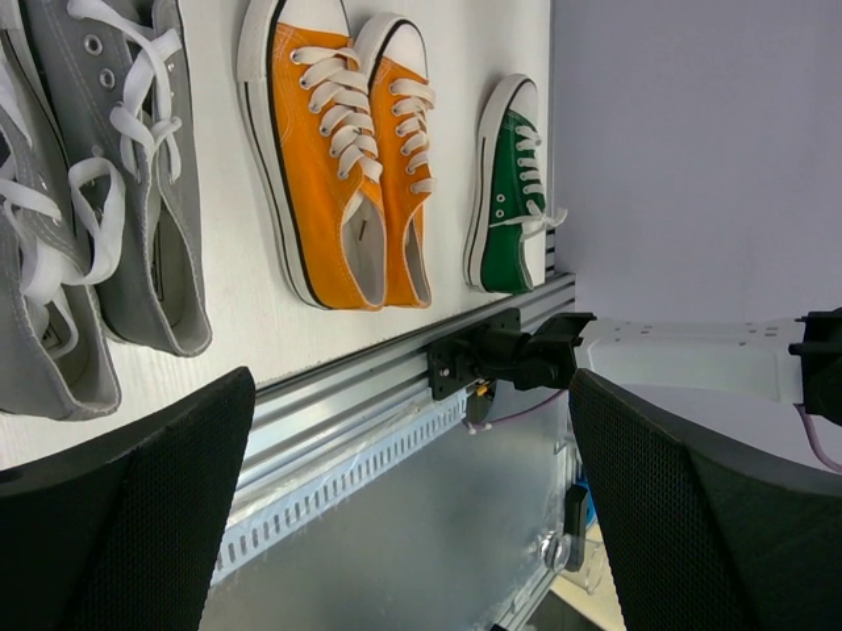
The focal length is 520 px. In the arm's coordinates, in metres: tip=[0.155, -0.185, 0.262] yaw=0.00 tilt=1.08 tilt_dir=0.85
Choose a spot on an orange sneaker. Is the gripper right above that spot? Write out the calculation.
Orange sneaker: at (303, 82)
Where the gripper would land: (103, 313)
Gap right in the picture: about 0.134 m
Gap up in the picture: about 0.149 m
Picture right, in the arm's axes = (cos(yaw), sin(yaw)) = (cos(0.00), sin(0.00)) = (1.000, 0.000)
Picture up, in the arm's axes = (-sin(yaw), cos(yaw)) = (0.000, 1.000)
Move = gap right * picture right + gap up * picture up = 0.134 * (1.000, 0.000) + 0.149 * (0.000, 1.000) = (0.134, 0.149) m
New position = tip + move = (0.155, -0.185) + (0.134, 0.149) = (0.289, -0.036) m
Distance to move = sqrt(0.134^2 + 0.149^2) = 0.200 m
Lined up (within 0.02 m)? 0.200 >= 0.02, so no
